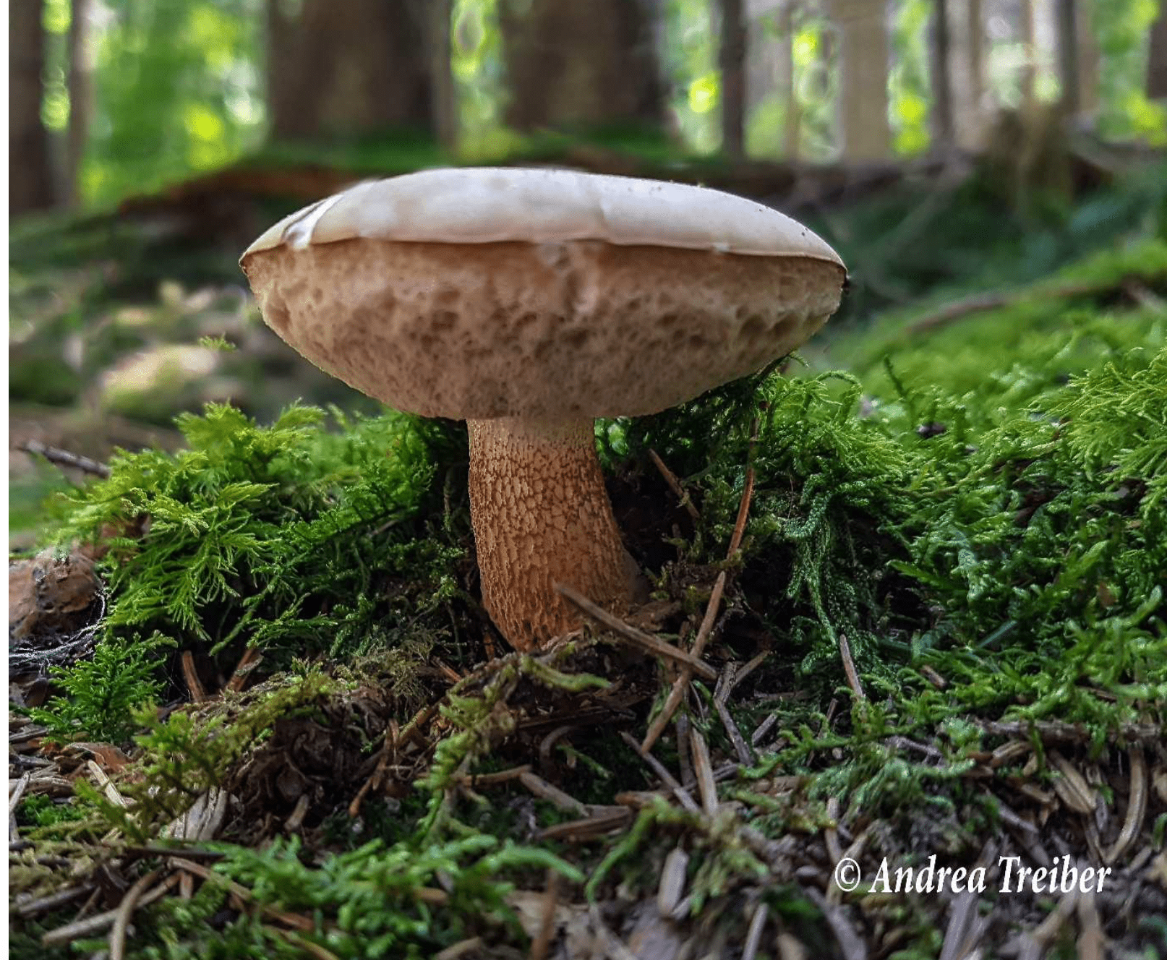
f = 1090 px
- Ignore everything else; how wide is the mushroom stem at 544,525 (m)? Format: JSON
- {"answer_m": 0.027}
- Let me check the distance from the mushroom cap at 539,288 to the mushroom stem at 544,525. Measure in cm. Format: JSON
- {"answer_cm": 6.0}
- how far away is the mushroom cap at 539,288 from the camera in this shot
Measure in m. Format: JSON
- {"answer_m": 0.160}
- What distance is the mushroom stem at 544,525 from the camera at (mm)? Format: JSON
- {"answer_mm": 207}
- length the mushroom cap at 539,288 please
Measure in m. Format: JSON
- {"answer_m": 0.089}
